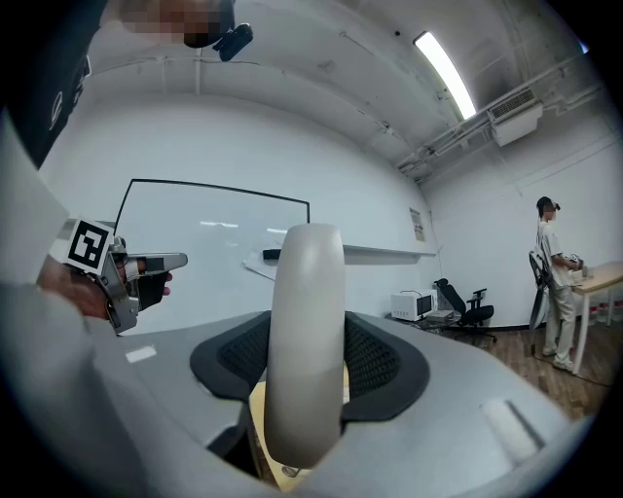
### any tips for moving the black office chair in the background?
roll it slowly, don't lift it

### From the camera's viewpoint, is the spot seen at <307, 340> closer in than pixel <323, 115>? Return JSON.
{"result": true}

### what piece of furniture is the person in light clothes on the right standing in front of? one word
table

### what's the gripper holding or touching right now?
it's holding a long, smooth, pale grey-beige object between its dark pads.

